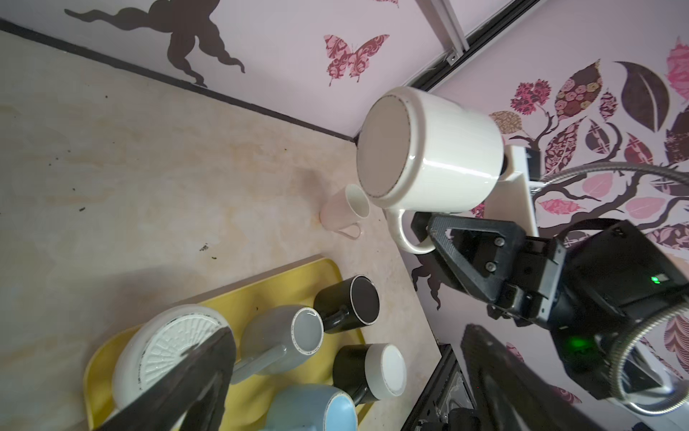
- the pale pink mug along-axis distance ahead of gripper (centimeters): 39.5
- left or right from the fingertips to the pale pink mug: left
